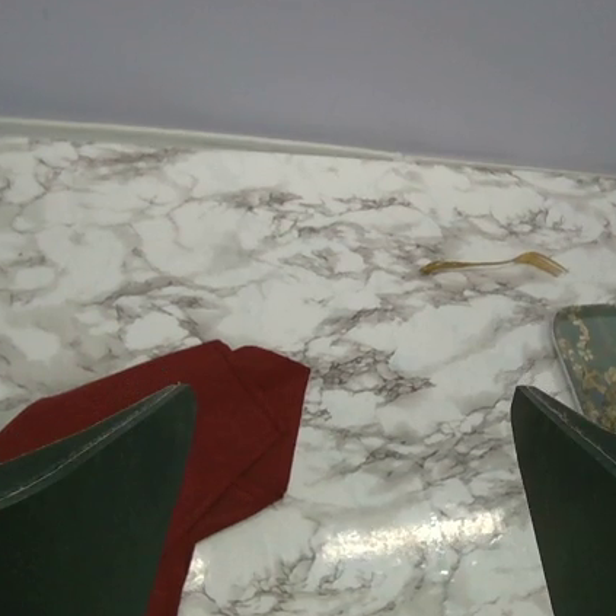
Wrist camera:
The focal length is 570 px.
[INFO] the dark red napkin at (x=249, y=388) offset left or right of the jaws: 11.5 centimeters to the left.
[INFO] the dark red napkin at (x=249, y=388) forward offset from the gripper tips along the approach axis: 22.9 centimeters.
